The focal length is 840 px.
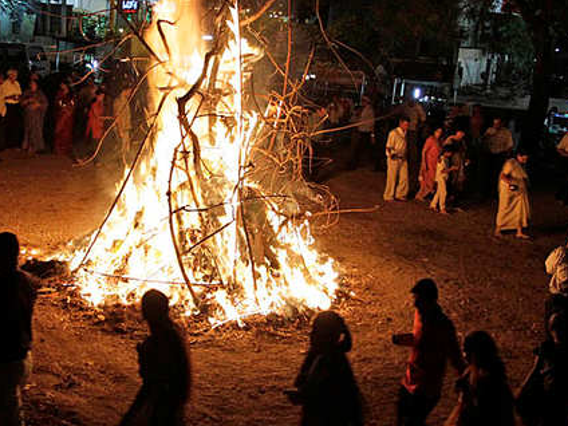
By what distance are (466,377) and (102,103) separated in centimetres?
1604

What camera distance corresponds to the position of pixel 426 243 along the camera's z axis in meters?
13.0

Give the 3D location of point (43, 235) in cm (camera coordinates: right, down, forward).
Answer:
(-338, 31, 1162)

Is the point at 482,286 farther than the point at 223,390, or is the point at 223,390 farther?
the point at 482,286

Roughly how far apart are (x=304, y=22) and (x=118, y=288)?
2227 centimetres

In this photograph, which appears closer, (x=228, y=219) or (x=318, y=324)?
(x=318, y=324)

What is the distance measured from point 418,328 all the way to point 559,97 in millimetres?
25983

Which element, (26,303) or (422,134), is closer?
(26,303)

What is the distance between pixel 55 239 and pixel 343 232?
174 inches

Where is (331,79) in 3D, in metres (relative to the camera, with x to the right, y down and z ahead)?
(1.48, -4.18, 26.66)

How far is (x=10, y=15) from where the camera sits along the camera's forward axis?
49.2m

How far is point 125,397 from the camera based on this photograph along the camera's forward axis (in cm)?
692

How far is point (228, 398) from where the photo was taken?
7028 mm

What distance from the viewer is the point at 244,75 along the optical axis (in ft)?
30.9

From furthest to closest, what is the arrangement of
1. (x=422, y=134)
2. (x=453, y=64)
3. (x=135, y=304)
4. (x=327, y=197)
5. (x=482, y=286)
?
(x=453, y=64) > (x=422, y=134) > (x=327, y=197) > (x=482, y=286) > (x=135, y=304)

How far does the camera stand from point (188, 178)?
28.2ft

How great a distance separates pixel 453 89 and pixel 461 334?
2373 cm

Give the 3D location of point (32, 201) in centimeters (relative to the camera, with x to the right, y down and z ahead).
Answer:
(-415, -19, 1369)

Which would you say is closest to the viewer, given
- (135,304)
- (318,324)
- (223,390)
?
(318,324)

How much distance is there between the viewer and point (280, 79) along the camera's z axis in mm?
17757

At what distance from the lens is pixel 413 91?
102 feet

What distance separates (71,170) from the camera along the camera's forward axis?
16.8 m

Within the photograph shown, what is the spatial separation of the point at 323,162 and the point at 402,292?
928 centimetres
